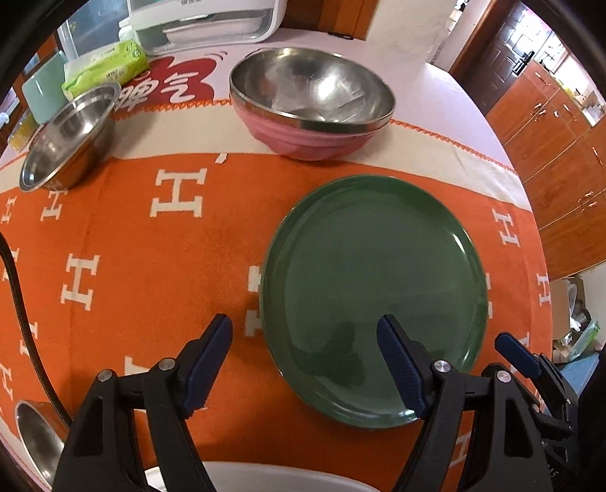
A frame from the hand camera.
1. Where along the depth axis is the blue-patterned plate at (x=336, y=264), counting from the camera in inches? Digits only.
Blue-patterned plate not found.
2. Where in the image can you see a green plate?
(x=373, y=300)
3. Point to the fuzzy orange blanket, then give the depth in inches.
(x=150, y=266), 5.5 inches
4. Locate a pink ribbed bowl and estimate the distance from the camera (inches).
(x=307, y=140), 5.1 inches
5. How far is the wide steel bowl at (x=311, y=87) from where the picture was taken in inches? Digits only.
6.4
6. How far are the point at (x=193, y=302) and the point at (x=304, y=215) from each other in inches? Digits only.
3.6
